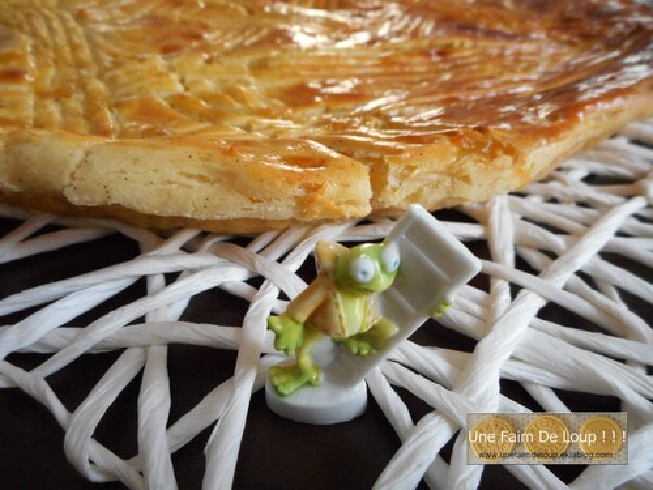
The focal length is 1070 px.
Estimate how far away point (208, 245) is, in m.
0.165
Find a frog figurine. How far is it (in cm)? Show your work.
Location: (336, 310)
Edges: (274, 388), (391, 243)
Apparent size = √((391 - 274)² + (388 - 243)²) = 186 px
True size ≈ 2.3 cm
Distance = focal length × true size / apparent size = 1070 × 2.3 / 186 = 13.2 cm
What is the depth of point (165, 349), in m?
0.144
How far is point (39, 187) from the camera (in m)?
0.157
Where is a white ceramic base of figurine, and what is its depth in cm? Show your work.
Location: (319, 403)
Edges: (268, 404), (366, 401)
Apparent size = √((366 - 268)² + (404 - 401)²) = 98 px
True size ≈ 1.3 cm
Distance = focal length × true size / apparent size = 1070 × 1.3 / 98 = 14.2 cm
